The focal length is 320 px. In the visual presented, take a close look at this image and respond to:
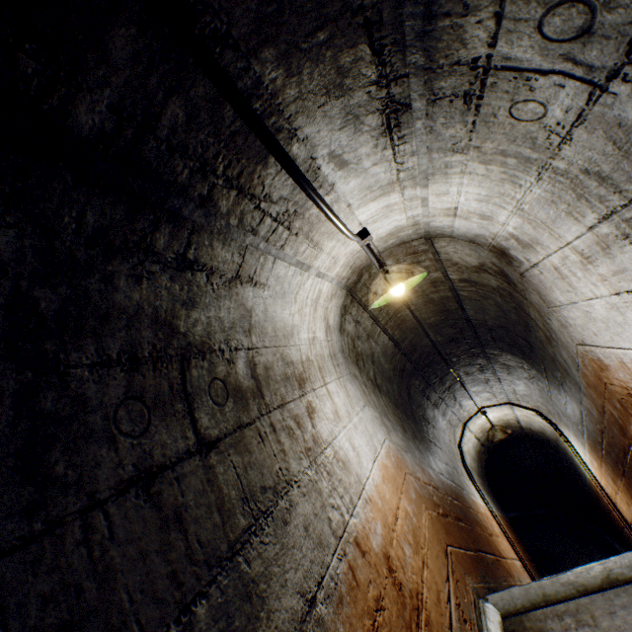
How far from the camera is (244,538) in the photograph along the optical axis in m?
1.05

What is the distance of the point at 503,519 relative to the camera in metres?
6.28

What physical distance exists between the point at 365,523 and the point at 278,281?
4.71ft

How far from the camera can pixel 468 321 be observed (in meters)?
3.77

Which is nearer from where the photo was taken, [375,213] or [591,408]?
[375,213]

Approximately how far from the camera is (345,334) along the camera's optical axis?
317 centimetres

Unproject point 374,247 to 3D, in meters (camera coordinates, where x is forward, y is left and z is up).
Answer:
(2.75, -0.51, 0.60)

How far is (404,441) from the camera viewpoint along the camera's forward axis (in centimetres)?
336

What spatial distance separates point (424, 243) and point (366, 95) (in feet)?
6.55

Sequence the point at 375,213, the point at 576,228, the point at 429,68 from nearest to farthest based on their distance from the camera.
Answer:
the point at 429,68, the point at 576,228, the point at 375,213

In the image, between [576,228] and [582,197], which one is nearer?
[582,197]

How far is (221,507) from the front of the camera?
104 centimetres

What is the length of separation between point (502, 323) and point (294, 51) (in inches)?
140

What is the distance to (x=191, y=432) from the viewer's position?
107cm

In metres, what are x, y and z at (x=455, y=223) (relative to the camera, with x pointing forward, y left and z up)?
(2.40, -1.06, 0.70)

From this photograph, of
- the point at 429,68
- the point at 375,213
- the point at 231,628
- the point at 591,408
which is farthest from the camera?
the point at 591,408

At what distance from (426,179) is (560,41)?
0.89 metres

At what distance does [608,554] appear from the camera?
681 centimetres

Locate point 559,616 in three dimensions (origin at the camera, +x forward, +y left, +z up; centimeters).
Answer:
(231, -178, -220)

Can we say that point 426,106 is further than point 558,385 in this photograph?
No

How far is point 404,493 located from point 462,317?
6.97ft

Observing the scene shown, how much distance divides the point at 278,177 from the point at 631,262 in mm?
1525

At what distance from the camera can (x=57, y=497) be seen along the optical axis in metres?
0.68
